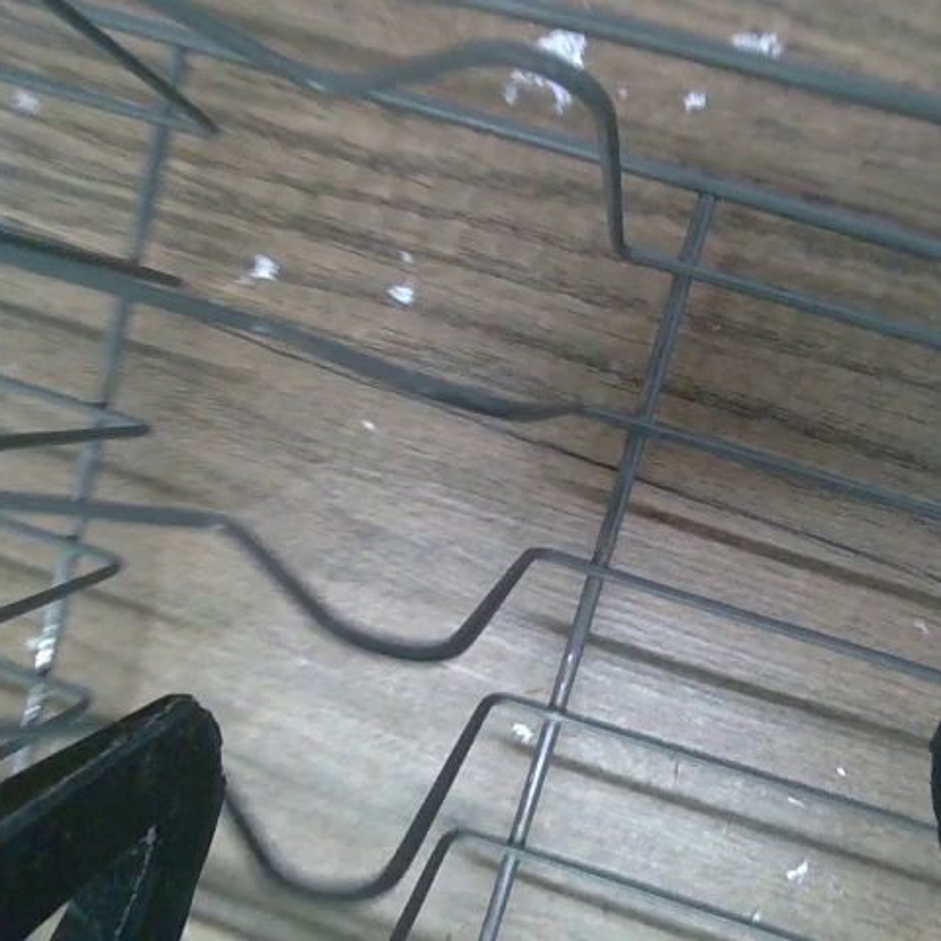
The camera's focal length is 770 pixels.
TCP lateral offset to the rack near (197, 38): 3 in to the left
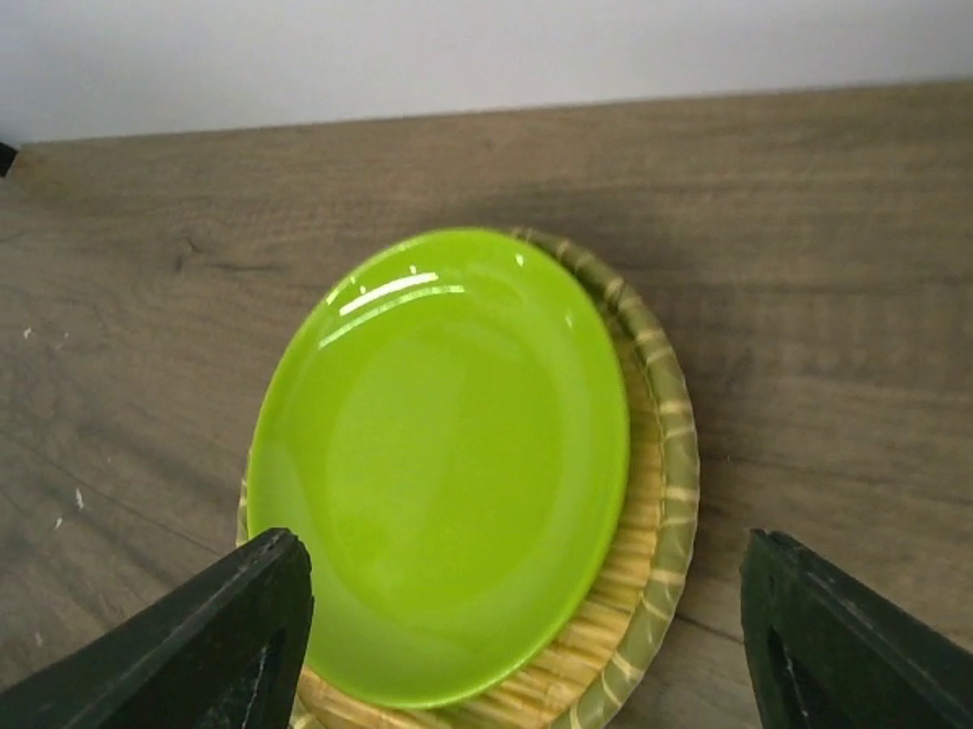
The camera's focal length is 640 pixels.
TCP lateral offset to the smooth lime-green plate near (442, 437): 1 in to the left
